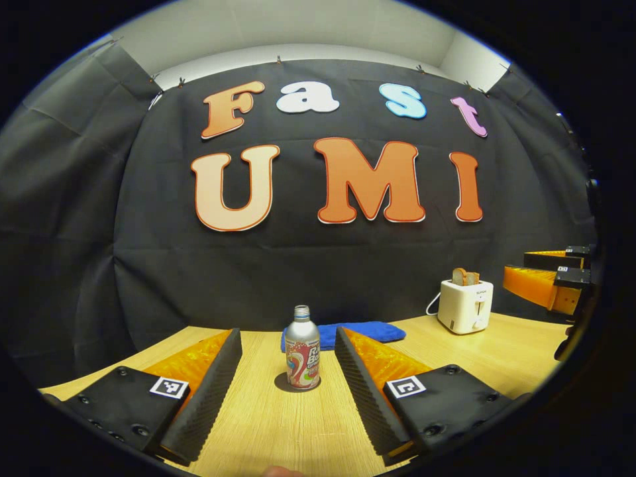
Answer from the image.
Input: Which of the folded blue cloth located at (365, 328) and the dark round coaster located at (285, 385) is at the front, depth-wise?
Output: the dark round coaster
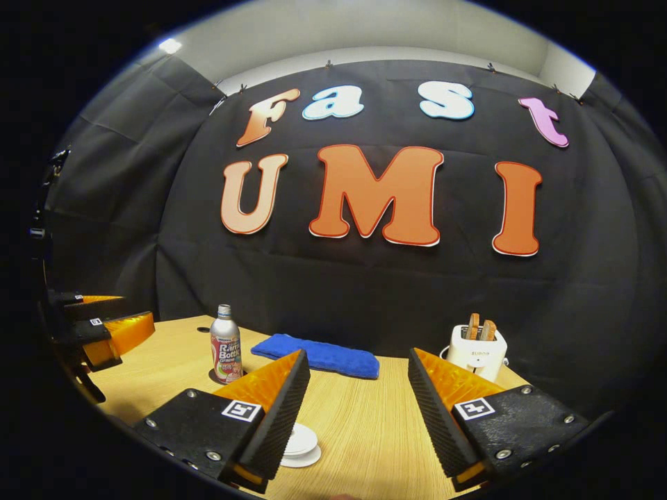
Input: Which of point (232, 194) and point (486, 360) is at the front, depth-wise?
Output: point (486, 360)
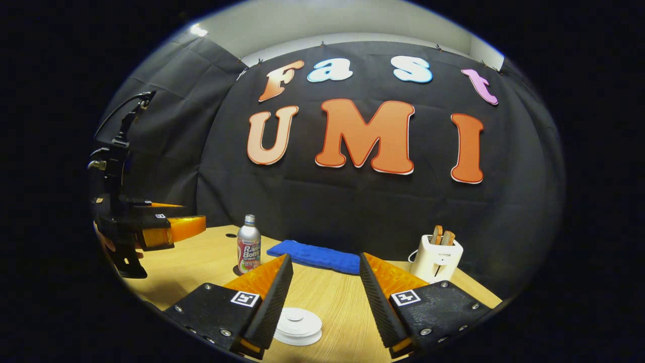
Input: Which of the wooden table located at (332, 297) and the folded blue cloth located at (312, 255) is at the front, depth-wise?
Output: the wooden table
